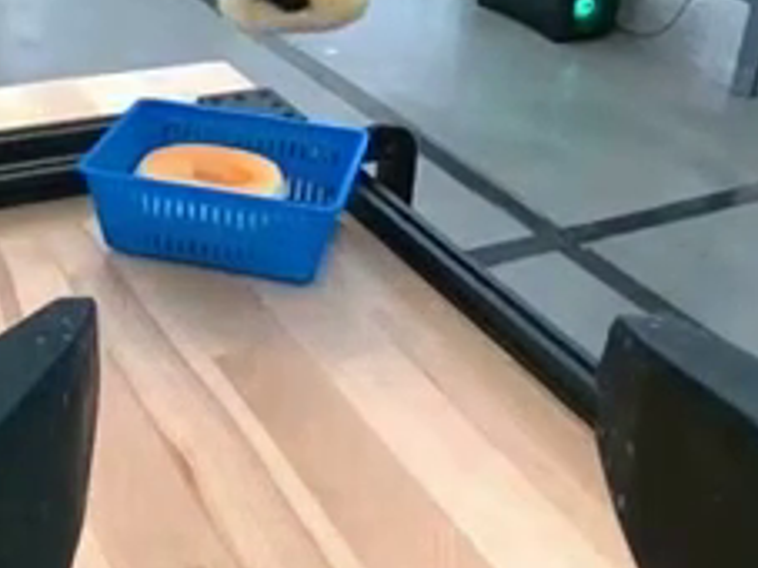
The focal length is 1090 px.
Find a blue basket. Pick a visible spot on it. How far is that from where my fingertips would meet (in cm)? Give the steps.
Where the fingertips would meet: pixel (360, 345), depth ~ 10.9 cm
Blue basket: pixel (222, 192), depth ~ 61.2 cm
Forward = object depth - fingertip depth = 61.2 - 10.9 = 50.3 cm
Right of the fingertips ~ -2.9 cm
Down from the fingertips ~ -0.1 cm
Total distance = sqrt(forward**2 + right**2 + down**2) = sqrt(50.3**2 + (-2.9)**2 + (-0.1)**2) = 50.4 cm
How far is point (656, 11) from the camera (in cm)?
384.2
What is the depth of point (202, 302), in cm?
60.7
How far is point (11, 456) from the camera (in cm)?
7.7
